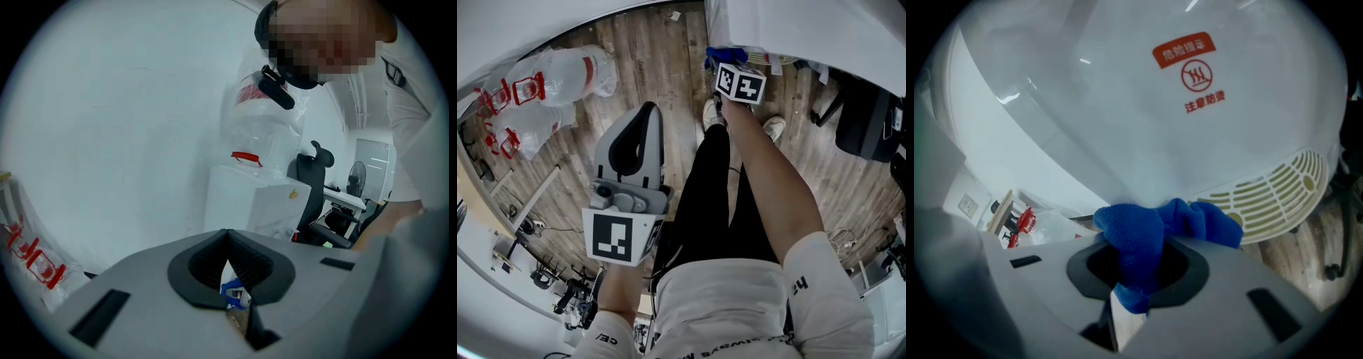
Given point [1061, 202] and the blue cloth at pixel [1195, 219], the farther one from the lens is point [1061, 202].
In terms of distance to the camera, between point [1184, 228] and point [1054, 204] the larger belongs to point [1054, 204].
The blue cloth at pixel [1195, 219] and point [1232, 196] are 0.044 m apart.
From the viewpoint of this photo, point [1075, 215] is 0.833 m away.
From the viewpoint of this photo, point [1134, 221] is 0.072 m away.
